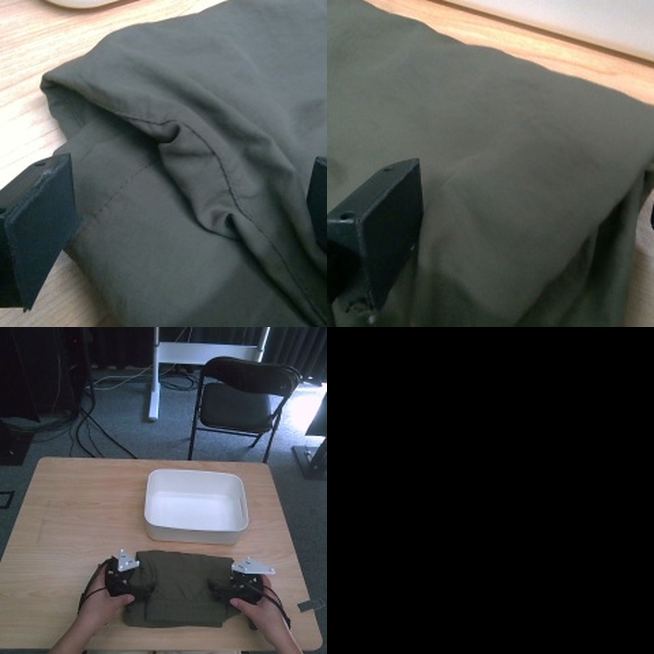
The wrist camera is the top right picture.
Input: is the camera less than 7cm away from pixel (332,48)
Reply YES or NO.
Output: NO.
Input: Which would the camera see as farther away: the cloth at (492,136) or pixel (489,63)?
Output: Pixel (489,63).
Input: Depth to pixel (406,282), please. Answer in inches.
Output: 3.4in.
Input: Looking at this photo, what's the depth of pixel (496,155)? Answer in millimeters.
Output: 102mm.
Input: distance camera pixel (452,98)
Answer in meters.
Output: 0.129m.
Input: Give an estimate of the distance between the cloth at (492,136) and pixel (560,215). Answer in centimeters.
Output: 3.9cm.
